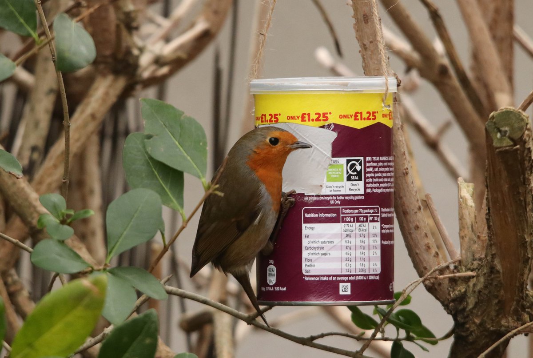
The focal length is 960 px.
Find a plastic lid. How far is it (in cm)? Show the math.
Position in the image: (323, 85)
Opposite edges: (250, 85), (395, 83)
Size in the image = √((395 − 250)² + (85 − 83)²) = 145 px
Actual size ≈ 7.6 cm
Depth = focal length × actual size ÷ size in the image = 960 × 7.6 ÷ 145 = 50.3 cm
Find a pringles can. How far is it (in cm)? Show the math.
Position in the image: (343, 200)
Opposite edges: (332, 304), (335, 78)
Size in the image = √((335 − 332)² + (304 − 78)²) = 226 px
Actual size ≈ 11.9 cm
Depth = focal length × actual size ÷ size in the image = 960 × 11.9 ÷ 226 = 50.5 cm
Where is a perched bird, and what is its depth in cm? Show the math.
Position in the image: (243, 205)
Opposite edges: (221, 269), (272, 127)
Size in the image = √((272 − 221)² + (269 − 127)²) = 151 px
Actual size ≈ 8.4 cm
Depth = focal length × actual size ÷ size in the image = 960 × 8.4 ÷ 151 = 53.4 cm
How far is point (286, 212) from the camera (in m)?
0.525
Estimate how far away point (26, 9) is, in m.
0.438
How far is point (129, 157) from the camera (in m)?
0.469
